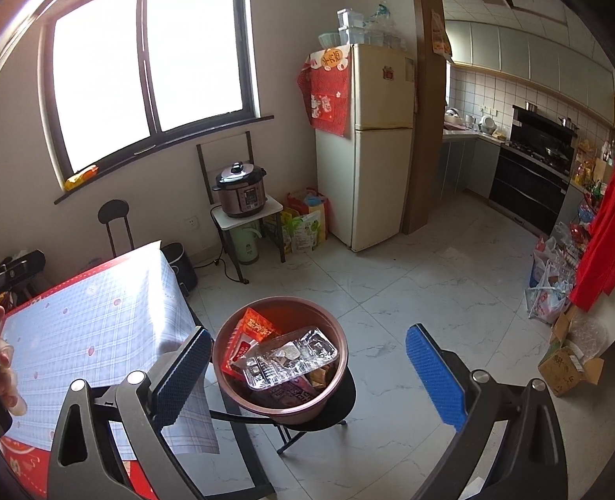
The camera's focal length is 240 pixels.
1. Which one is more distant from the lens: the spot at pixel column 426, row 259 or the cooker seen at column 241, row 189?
the spot at pixel column 426, row 259
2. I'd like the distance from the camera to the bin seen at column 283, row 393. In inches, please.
16.8 inches
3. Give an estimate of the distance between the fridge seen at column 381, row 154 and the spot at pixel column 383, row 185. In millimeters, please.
219 millimeters
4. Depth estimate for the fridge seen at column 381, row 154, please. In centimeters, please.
132.0 centimeters
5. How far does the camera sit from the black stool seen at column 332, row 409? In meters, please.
0.539 meters
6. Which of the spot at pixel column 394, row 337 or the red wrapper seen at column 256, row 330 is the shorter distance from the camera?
the red wrapper seen at column 256, row 330
